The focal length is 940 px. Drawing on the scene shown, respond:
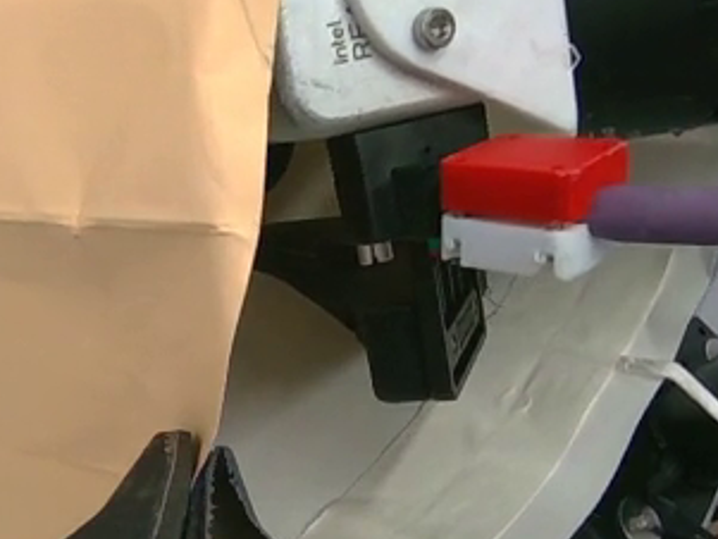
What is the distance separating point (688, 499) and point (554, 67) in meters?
0.471

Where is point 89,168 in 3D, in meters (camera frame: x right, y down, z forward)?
(-0.039, -0.015, 0.132)

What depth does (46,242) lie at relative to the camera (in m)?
0.137

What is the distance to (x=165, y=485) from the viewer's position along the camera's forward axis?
0.115 meters

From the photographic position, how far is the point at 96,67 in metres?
0.134

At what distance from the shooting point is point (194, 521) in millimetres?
104

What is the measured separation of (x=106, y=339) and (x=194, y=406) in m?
0.018

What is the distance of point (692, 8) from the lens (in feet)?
0.589

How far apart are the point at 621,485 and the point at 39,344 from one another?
1.464 feet

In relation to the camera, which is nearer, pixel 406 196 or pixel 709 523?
pixel 406 196

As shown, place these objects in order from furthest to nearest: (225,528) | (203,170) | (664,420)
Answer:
(664,420), (203,170), (225,528)

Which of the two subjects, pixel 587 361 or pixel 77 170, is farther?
pixel 587 361

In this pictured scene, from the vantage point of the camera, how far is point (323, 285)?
0.650 feet

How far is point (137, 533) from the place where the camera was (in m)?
0.097

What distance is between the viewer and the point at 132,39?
13.1cm

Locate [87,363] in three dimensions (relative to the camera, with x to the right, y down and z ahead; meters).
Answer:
(-0.043, 0.015, 0.145)

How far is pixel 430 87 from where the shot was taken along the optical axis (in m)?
0.131

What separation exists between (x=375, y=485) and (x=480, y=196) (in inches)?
5.45

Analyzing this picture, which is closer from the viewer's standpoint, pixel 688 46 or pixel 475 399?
pixel 688 46

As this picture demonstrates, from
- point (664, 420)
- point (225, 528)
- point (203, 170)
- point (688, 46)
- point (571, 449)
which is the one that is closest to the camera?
point (225, 528)

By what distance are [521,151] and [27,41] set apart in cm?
7.7

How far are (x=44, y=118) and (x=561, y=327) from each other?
0.156 metres

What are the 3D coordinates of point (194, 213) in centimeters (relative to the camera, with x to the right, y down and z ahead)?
(-2.2, -0.7, 12.2)
